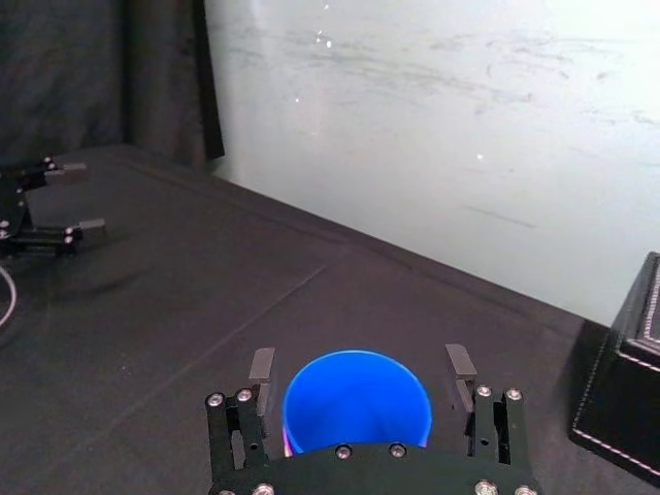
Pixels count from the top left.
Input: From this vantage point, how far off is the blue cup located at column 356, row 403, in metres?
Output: About 0.211m.
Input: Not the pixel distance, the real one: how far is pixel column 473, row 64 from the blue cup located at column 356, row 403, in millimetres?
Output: Roughly 562mm in a straight line.
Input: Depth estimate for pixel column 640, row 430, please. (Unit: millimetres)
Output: 242mm from the camera.
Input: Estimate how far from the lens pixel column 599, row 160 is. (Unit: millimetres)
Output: Around 545mm.
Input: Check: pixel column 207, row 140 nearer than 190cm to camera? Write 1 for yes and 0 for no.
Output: 1
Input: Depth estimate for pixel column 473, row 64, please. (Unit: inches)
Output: Roughly 23.5in.
